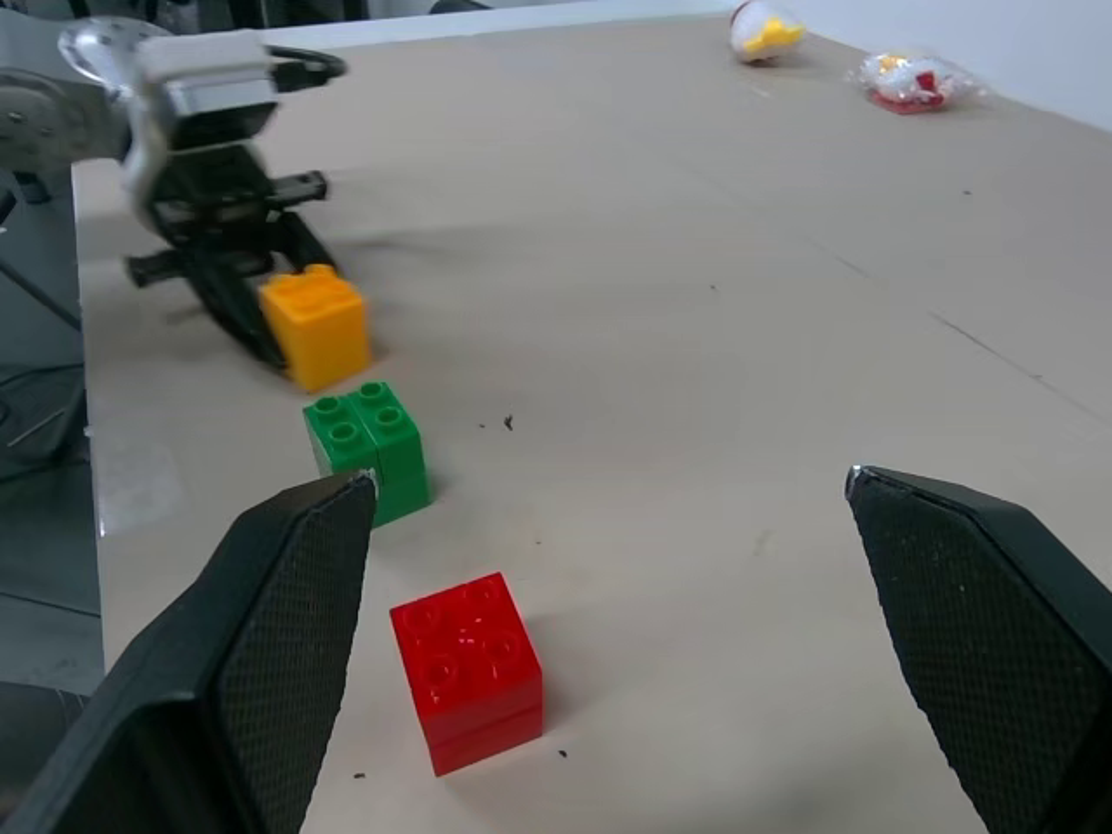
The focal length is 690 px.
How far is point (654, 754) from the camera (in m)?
0.178
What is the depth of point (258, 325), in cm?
28.8
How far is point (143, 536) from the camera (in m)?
0.233
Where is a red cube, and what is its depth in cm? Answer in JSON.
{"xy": [466, 668], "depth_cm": 16.1}
